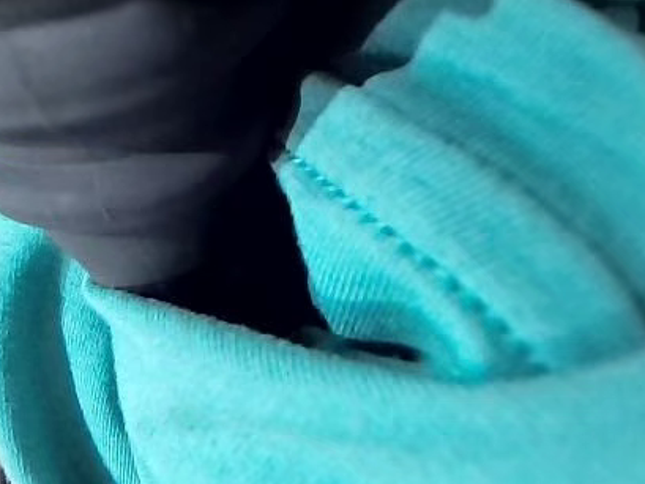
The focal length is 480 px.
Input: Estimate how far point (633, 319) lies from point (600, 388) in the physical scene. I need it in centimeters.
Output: approx. 0.9 centimeters
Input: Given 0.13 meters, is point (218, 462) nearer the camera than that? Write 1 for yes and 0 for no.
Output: 1
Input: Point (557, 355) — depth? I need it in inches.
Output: approx. 2.4 inches
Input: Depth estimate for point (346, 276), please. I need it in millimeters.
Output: approx. 63 millimeters
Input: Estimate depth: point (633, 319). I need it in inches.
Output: approx. 2.4 inches
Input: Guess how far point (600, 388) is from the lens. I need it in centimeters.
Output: approx. 6.0 centimeters
